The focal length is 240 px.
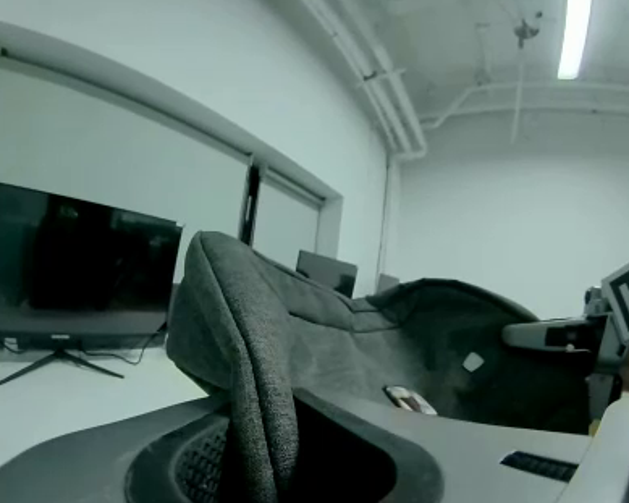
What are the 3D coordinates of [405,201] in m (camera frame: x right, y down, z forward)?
(1.120, -0.619, 3.007)

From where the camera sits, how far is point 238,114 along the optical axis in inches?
41.52

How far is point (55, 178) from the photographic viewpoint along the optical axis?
549 millimetres

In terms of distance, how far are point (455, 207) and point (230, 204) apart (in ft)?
8.41

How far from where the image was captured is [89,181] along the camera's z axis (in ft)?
2.14

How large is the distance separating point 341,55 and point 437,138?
1.72 m

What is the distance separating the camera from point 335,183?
1836mm

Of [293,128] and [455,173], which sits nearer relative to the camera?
[293,128]

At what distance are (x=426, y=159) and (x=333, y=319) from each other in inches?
129.07

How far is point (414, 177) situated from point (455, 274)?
1.25m

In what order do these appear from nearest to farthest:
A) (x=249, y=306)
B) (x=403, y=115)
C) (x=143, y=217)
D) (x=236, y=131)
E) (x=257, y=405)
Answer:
(x=257, y=405)
(x=249, y=306)
(x=143, y=217)
(x=236, y=131)
(x=403, y=115)

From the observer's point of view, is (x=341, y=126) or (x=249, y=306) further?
(x=341, y=126)

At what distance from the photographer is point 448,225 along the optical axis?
2.73 meters

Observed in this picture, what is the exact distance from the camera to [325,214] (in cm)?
199.6

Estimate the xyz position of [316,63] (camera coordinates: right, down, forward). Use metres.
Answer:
(0.059, -1.399, 1.620)

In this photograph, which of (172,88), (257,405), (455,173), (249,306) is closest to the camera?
(257,405)

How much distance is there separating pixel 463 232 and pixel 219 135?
265.9 centimetres

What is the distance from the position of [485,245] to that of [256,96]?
8.724 ft

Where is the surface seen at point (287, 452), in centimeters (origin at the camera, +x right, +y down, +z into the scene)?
(-0.7, 6.9, 6.9)

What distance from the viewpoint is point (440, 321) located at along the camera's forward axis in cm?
29.6

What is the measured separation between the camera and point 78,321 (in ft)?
1.41

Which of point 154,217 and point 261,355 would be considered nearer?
point 261,355

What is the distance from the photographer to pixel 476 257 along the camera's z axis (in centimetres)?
255.0
